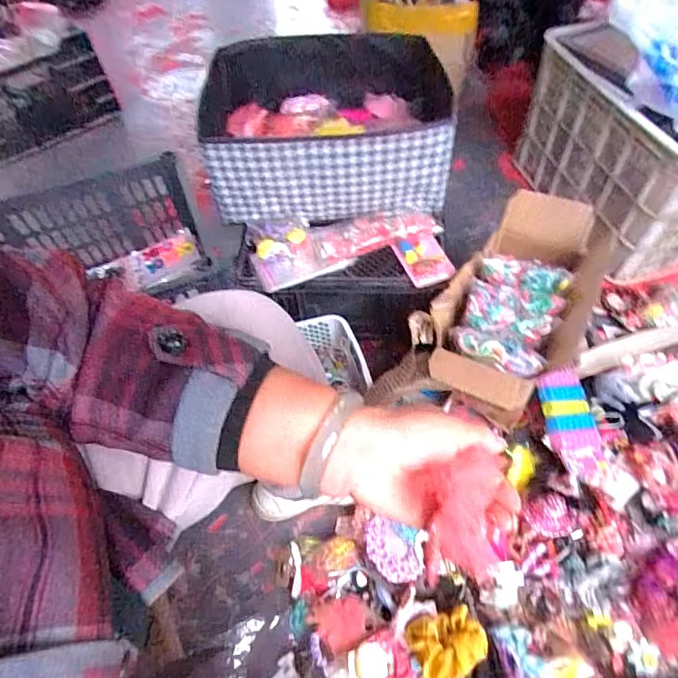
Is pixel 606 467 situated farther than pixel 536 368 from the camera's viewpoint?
Yes

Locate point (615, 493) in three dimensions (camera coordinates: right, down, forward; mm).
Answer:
(431, 242, 696)

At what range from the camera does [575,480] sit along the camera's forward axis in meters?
0.707

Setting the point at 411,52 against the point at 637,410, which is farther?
the point at 411,52

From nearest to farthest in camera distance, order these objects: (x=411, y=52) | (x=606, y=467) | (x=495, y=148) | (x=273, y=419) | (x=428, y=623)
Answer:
(x=273, y=419) < (x=428, y=623) < (x=606, y=467) < (x=411, y=52) < (x=495, y=148)

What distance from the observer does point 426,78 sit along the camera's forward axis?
89.8 cm

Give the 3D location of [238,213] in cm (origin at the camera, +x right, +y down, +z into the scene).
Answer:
(-18.4, -22.9, 85.2)

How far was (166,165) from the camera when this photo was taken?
900 millimetres

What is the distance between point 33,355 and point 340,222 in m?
0.673

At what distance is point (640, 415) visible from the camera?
0.756m

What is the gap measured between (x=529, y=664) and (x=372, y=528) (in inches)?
9.92

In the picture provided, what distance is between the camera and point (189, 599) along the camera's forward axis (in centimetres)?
68.5

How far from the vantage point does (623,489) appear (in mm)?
696

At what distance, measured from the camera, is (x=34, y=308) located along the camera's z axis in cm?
25.5

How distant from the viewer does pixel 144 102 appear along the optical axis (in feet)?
5.591

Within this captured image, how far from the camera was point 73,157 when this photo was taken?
1.487 m

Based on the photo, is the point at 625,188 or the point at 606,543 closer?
the point at 606,543

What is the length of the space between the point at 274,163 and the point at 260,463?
584 mm

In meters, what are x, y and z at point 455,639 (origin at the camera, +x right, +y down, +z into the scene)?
(0.145, 0.372, 0.549)

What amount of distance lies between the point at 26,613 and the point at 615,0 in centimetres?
102.2

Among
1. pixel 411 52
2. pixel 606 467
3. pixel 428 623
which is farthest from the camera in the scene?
pixel 411 52

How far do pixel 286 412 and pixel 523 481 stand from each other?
575 mm

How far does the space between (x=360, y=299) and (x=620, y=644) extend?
64.1 centimetres
